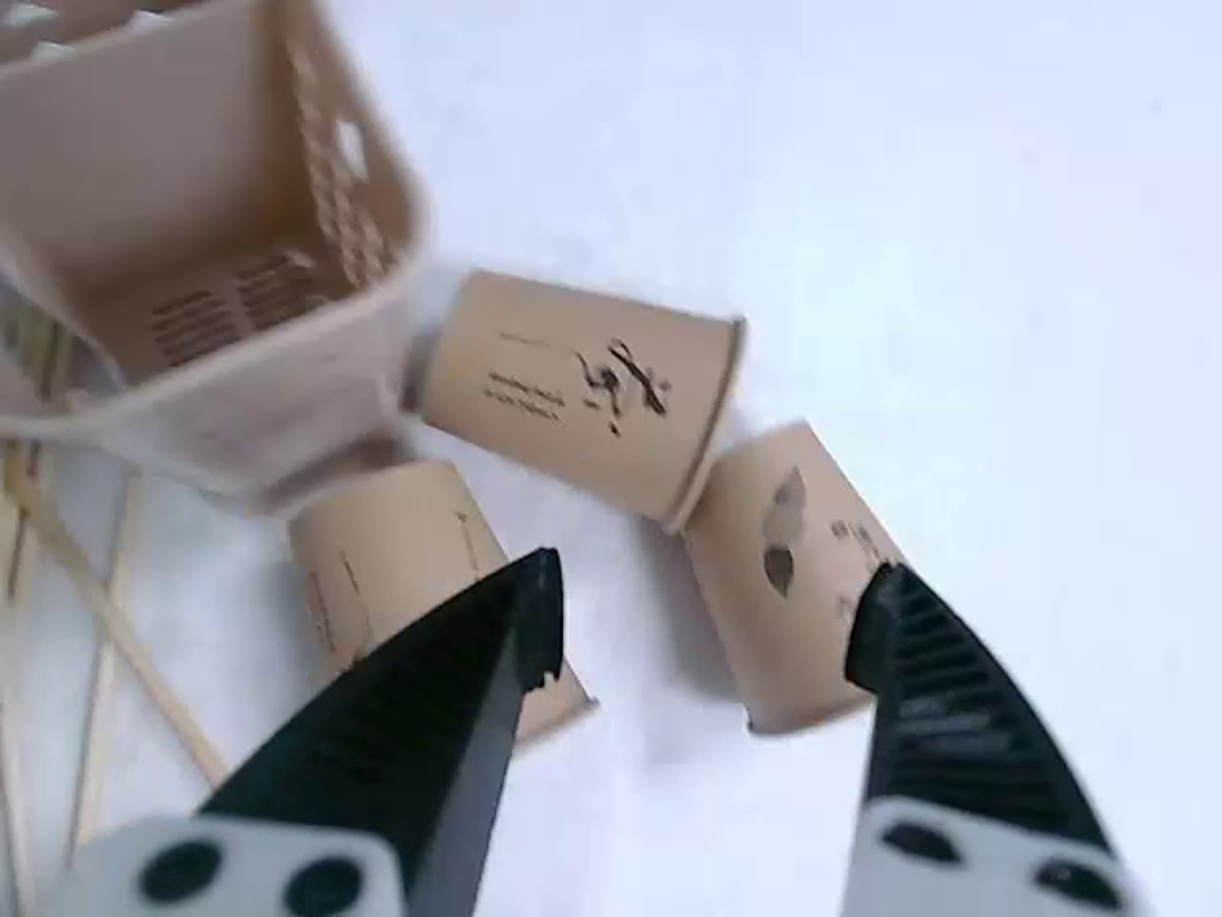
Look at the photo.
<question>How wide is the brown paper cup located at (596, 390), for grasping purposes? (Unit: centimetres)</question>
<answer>5.5 cm</answer>
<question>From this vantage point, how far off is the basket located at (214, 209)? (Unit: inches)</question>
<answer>10.1 in</answer>
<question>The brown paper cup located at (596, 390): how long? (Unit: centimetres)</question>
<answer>8.5 cm</answer>
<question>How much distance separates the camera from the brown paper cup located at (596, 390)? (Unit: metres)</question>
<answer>0.247 m</answer>
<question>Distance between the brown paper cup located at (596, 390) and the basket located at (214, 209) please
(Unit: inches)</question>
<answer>5.0 in</answer>
